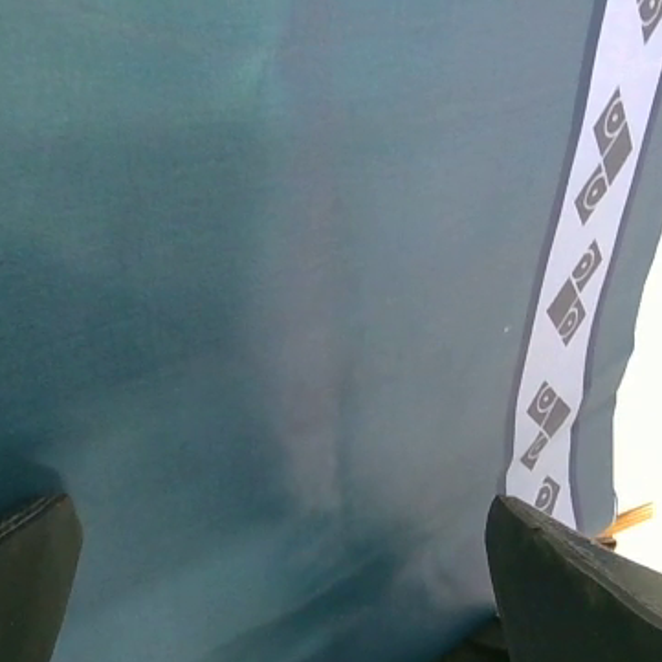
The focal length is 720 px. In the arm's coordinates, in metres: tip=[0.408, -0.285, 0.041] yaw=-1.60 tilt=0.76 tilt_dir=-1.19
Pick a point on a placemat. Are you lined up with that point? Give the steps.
Placemat: pixel (164, 255)
Spot straight below the gripper: (203, 445)
Gap right in the image ~ -0.005 m
Gap up in the image ~ 0.048 m
Image right, in the arm's axes = (cos(yaw), sin(yaw)) = (cos(-1.60), sin(-1.60)) = (-0.029, -1.000)
Image up, in the arm's axes = (-sin(yaw), cos(yaw)) = (1.000, -0.029)
Move = gap right * image right + gap up * image up = -0.005 * (-0.029, -1.000) + 0.048 * (1.000, -0.029) = (0.048, 0.004) m
Goal = tip + move = (0.408, -0.285) + (0.048, 0.004) = (0.456, -0.281) m
Length of the move = sqrt(0.048**2 + 0.004**2) = 0.048 m
Lined up (within 0.02 m)? 0.048 >= 0.02, so no
